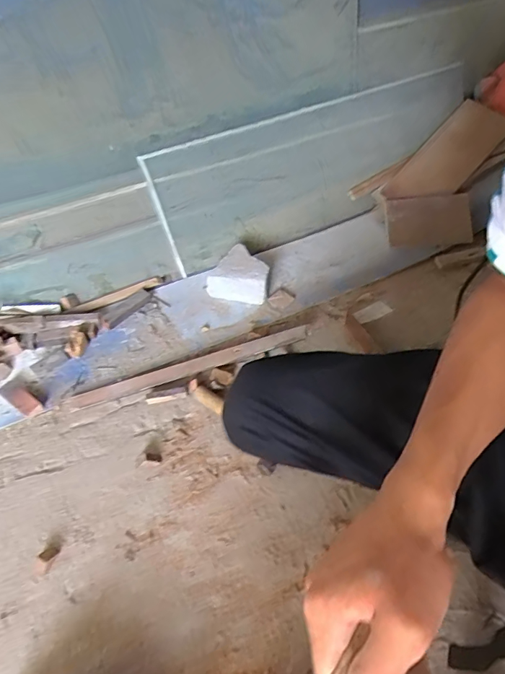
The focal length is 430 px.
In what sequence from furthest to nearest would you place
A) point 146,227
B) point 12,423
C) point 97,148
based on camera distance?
point 146,227 → point 97,148 → point 12,423

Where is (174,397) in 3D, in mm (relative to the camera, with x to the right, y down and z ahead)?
(-152, 119, 841)

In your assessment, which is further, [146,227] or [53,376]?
[146,227]

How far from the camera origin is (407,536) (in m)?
0.244

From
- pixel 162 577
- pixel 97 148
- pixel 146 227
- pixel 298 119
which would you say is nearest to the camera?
pixel 162 577

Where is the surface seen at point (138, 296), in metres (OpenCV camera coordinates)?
(-0.267, -0.093, 1.008)

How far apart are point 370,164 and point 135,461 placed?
3.289 feet

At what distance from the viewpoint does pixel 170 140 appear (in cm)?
102.6

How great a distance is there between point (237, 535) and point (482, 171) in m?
1.089

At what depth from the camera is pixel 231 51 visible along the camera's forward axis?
943 mm

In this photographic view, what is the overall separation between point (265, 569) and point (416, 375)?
15.04 inches

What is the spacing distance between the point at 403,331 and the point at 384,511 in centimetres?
71.0

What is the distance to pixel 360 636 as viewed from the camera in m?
0.235

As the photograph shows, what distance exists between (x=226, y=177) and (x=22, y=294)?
0.550 metres

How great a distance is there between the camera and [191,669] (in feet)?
1.886

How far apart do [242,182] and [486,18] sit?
2.943 ft

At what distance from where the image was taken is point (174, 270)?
1.073 m

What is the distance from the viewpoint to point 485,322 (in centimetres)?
34.9

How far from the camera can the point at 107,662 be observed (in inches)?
22.84

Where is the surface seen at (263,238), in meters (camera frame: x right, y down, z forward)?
(0.029, -0.259, 1.137)

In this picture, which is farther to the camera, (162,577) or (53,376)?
(53,376)

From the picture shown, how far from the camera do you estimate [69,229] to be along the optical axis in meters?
0.990

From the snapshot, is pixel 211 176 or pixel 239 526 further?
pixel 211 176
